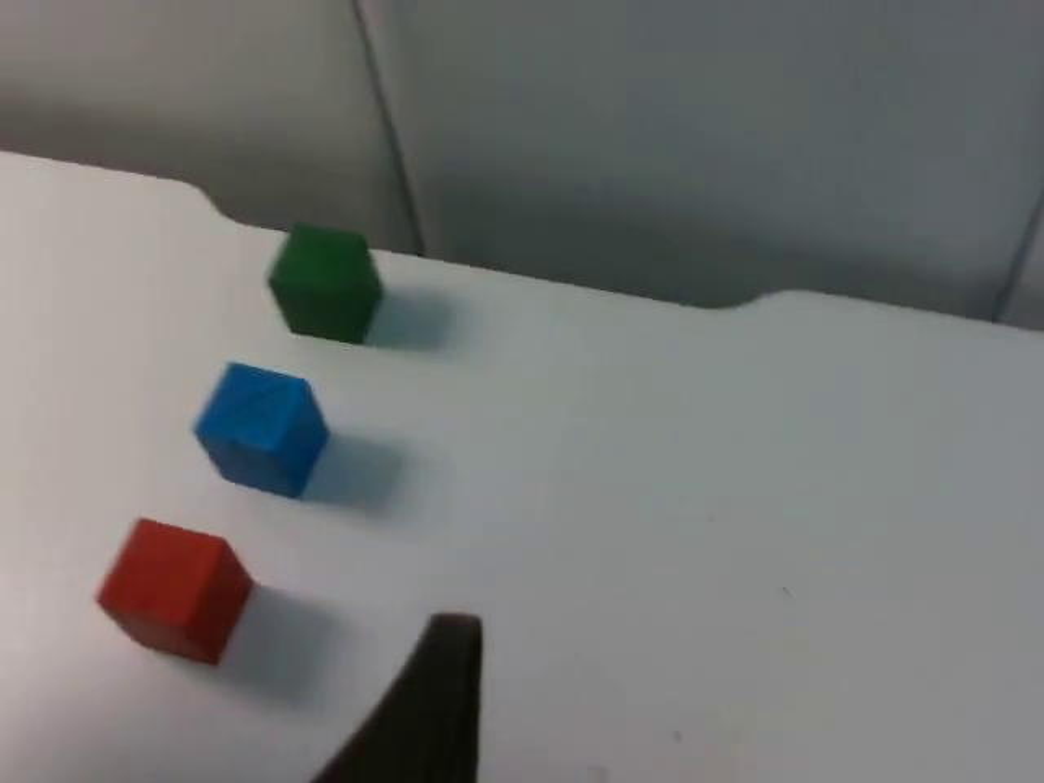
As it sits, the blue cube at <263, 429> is five centimetres tall.
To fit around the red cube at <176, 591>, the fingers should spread seven centimetres.
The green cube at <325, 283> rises five centimetres from the table.
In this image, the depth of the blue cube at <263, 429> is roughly fifty-four centimetres.
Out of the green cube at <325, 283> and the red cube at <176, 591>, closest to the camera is the red cube.
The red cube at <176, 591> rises five centimetres from the table.
